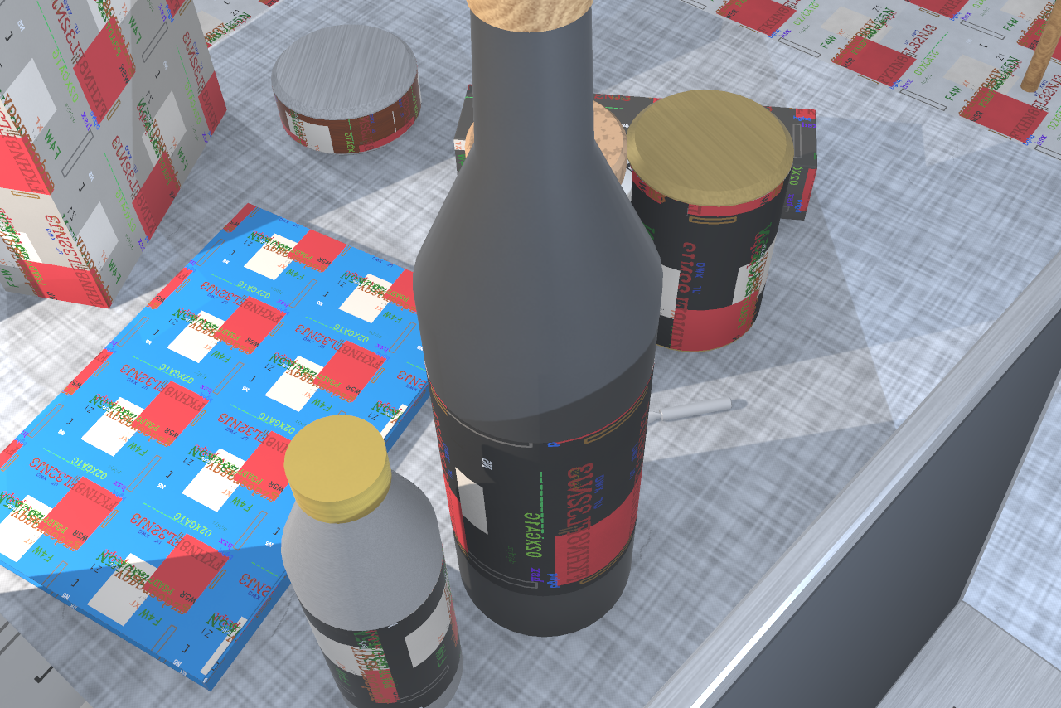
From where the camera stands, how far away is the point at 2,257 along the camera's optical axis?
1.815 feet

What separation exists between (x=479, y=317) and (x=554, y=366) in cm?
2.5

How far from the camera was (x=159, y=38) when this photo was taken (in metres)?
0.574

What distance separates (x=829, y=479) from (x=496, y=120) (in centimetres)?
29.6

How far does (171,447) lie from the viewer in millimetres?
504

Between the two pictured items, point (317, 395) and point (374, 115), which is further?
point (374, 115)

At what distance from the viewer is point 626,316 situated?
0.310 m

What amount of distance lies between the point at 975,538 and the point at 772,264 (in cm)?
22.9

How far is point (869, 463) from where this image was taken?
0.245 m

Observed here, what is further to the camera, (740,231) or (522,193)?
(740,231)

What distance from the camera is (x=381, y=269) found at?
56.8 centimetres

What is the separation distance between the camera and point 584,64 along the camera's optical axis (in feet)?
0.852

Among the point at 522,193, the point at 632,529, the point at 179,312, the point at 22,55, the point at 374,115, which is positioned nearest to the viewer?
the point at 522,193

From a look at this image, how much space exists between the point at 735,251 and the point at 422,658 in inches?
8.76

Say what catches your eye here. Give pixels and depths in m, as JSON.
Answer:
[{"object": "book", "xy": [205, 437], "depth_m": 0.507}]

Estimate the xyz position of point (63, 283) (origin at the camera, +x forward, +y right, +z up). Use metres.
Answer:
(0.560, -0.240, 0.036)

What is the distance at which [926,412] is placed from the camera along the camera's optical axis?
252 mm

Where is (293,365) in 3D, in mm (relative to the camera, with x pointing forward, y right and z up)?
(531, -116, -5)
